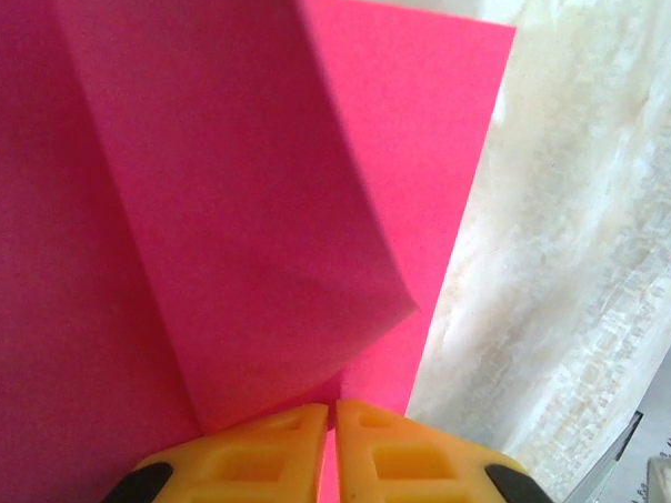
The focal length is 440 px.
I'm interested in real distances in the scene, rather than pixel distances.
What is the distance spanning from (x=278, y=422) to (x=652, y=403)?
65.7 centimetres

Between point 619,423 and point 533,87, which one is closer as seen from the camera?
point 533,87

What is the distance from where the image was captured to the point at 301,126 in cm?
6.1

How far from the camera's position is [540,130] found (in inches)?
4.16

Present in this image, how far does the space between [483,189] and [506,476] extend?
6.1 centimetres

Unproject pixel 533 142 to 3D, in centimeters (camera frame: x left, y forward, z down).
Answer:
(-4.8, 10.6, -2.6)

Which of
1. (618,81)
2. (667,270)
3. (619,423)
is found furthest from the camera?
(619,423)

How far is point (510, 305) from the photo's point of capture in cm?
13.6

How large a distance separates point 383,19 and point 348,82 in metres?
0.01

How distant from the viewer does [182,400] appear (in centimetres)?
6.6

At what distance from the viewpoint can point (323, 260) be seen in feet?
0.24

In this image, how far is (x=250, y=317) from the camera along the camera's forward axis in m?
0.07

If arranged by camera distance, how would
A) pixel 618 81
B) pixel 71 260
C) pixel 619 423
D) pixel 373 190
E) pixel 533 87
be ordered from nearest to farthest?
pixel 71 260, pixel 373 190, pixel 533 87, pixel 618 81, pixel 619 423

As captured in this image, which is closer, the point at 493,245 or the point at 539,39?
the point at 539,39

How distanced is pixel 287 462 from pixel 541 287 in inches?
4.53

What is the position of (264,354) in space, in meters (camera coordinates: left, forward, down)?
(0.012, 0.073, 0.017)

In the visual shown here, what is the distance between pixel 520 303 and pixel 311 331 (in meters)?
0.09

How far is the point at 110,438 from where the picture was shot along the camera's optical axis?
6.1 centimetres

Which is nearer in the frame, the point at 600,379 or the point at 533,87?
the point at 533,87

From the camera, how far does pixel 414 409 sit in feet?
0.40

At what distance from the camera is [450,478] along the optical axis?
0.198ft

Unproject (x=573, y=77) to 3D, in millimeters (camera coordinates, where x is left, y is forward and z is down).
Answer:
(-57, 106, -42)
